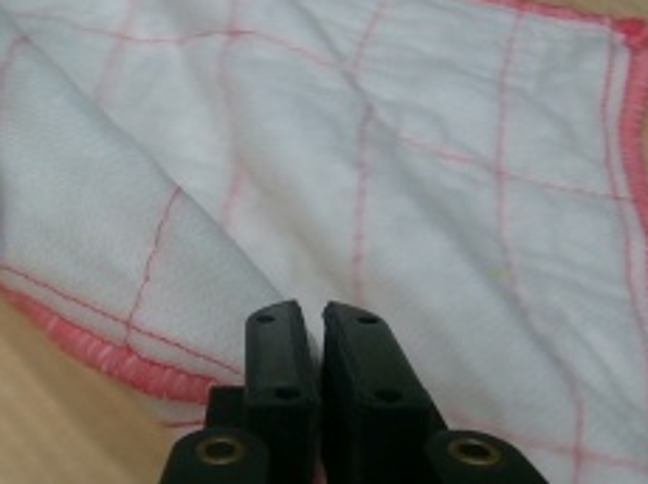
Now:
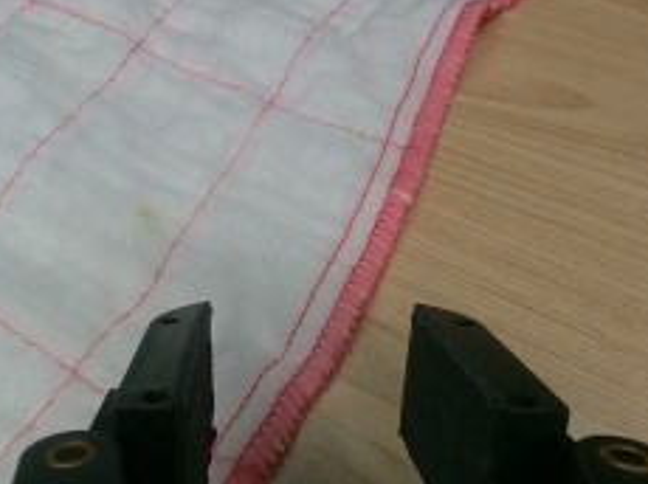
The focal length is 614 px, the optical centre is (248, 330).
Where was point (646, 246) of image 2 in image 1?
out of view
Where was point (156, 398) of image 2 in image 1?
on the gripper
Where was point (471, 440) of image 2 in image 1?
on the gripper
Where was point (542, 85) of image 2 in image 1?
out of view
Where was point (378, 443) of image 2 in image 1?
out of view
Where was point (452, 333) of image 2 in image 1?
on the gripper
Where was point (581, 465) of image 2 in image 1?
on the gripper
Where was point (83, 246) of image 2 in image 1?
out of view
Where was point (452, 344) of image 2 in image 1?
on the gripper
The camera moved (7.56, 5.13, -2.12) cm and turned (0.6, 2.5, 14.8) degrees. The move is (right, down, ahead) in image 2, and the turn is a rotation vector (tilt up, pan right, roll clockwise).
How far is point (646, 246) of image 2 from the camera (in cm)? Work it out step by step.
Match in image 1: out of view, so can't triangulate
Depth by eye ≈ 14.6 cm
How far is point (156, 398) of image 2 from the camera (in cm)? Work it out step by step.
Match in image 1: it moves with the camera, so can't triangulate
Depth by eye ≈ 7.5 cm
